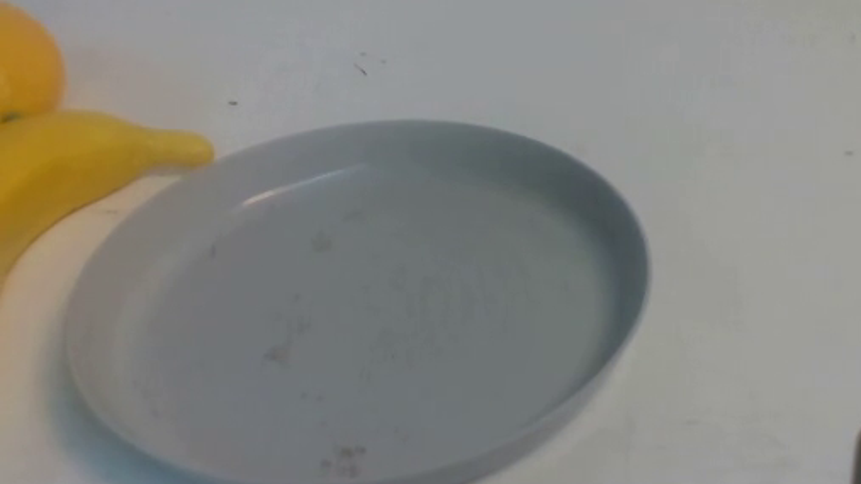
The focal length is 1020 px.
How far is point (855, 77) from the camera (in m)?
0.455
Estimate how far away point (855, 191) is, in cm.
38.9
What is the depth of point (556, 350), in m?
0.320
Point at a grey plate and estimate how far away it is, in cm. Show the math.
Pixel: (355, 309)
Opposite edges: (67, 364), (647, 267)
Apparent span = sqrt((647 - 67)**2 + (364 - 267)**2) = 588 px
True span ~ 18.0 cm
Distance from the camera = focal length * true span / apparent span = 1020 * 18.0 / 588 = 31.2 cm
